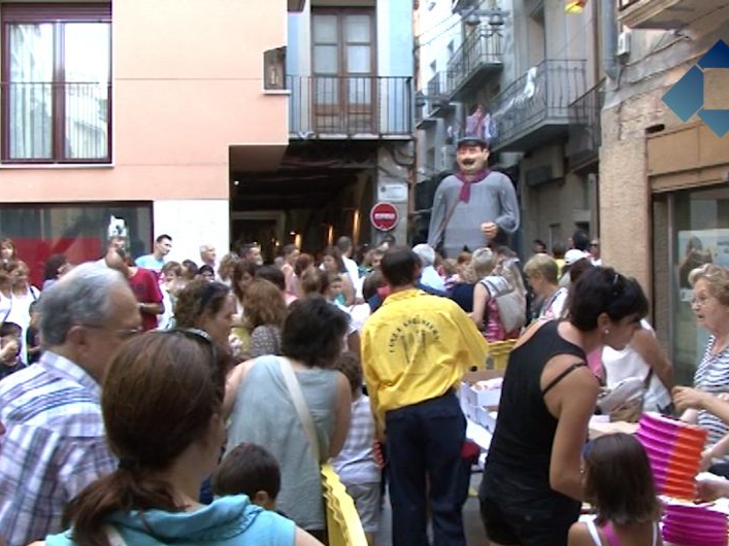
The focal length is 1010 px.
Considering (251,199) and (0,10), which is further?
(251,199)

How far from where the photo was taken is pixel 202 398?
190cm

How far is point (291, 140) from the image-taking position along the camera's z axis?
69.7 ft

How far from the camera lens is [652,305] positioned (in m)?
11.6

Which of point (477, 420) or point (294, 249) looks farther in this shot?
point (294, 249)

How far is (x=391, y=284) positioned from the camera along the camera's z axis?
5.88 m

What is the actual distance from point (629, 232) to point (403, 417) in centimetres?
723

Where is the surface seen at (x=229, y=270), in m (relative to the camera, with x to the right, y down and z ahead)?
(-1.25, -0.02, 9.33)

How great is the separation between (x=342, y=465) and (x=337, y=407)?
3.68ft

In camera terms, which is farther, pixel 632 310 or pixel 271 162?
pixel 271 162

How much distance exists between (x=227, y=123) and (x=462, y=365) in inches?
433

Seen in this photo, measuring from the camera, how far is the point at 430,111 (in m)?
29.8

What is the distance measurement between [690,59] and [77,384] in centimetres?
907

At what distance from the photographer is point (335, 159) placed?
22.0m

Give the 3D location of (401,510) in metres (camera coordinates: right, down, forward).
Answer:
(0.21, 1.33, 5.67)

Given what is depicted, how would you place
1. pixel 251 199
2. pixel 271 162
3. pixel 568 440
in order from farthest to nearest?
pixel 251 199
pixel 271 162
pixel 568 440

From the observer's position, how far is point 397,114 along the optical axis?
21.3m

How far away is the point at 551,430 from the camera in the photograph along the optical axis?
149 inches

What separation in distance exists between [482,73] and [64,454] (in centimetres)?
2268

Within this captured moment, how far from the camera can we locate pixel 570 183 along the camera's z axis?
19641 millimetres

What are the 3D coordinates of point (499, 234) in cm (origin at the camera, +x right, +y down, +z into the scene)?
(118, -34, 882)

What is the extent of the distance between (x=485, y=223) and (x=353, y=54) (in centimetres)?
1391

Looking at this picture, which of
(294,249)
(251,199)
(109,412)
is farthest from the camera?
(251,199)
